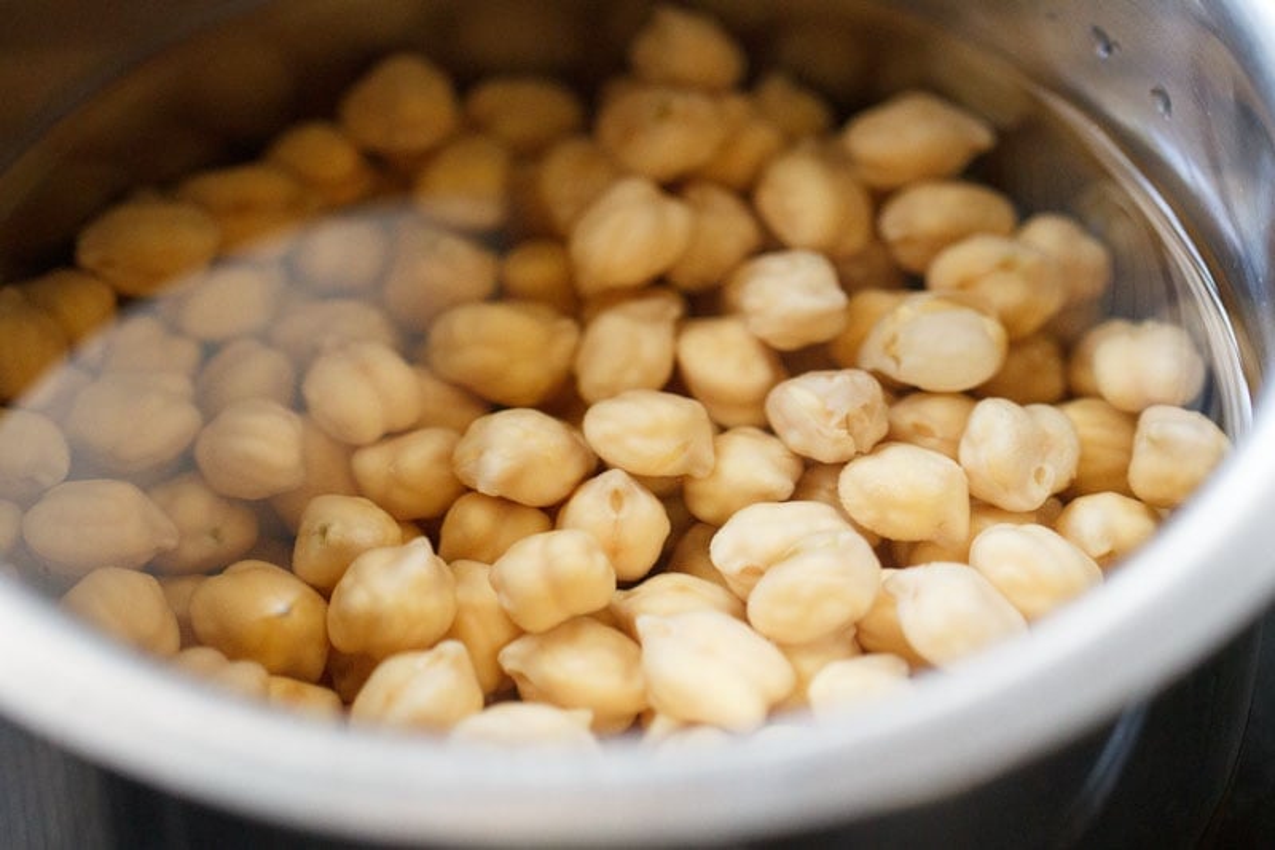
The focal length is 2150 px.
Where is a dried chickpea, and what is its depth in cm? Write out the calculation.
Pixel: (711, 670)
Edges: (638, 638), (786, 696)
Size in the image = sqrt((786 - 638)**2 + (696 - 638)**2) = 159 px
Real size ~ 1.2 cm
Distance from the camera = focal length * real size / size in the image = 2150 * 1.2 / 159 = 16.2 cm
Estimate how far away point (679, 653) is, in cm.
16.3
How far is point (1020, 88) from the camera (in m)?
0.210
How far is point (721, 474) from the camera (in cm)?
18.7
